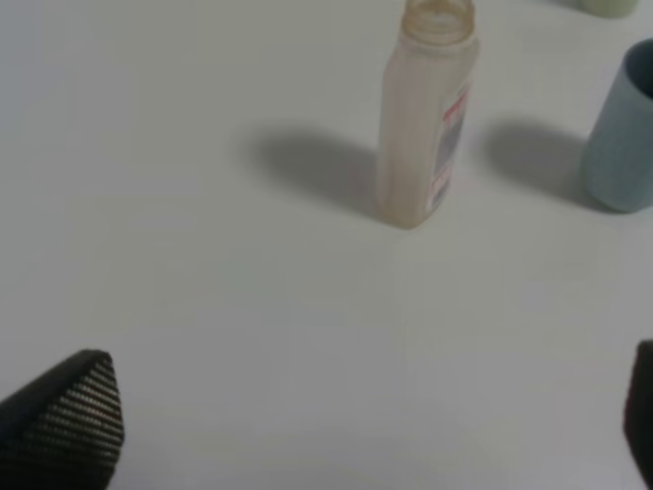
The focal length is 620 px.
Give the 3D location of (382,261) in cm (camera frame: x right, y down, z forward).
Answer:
(3.5, 1.2, 37.7)

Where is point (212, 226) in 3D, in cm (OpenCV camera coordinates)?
(-7.2, -1.0, 39.6)

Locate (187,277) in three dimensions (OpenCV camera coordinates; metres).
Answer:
(-0.082, 0.021, 0.371)

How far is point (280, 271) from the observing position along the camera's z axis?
14.69 inches

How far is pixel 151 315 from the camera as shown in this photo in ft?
1.16

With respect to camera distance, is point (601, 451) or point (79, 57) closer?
point (601, 451)

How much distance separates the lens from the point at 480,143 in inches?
17.35

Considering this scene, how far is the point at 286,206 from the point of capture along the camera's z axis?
0.41 metres

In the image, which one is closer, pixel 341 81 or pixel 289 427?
pixel 289 427

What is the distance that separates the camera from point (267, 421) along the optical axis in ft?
1.03

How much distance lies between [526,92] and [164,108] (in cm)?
27.4

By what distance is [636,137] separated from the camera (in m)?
0.35

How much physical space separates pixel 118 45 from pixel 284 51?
13.8cm

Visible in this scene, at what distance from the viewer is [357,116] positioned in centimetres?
46.0

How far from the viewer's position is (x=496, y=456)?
300 mm

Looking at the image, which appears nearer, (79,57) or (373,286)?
(373,286)

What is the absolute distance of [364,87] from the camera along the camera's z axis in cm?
48.2

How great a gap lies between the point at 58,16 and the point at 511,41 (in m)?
0.39

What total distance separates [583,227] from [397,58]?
0.17 m

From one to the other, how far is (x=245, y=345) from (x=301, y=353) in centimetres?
3.1

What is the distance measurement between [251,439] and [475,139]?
0.26 m
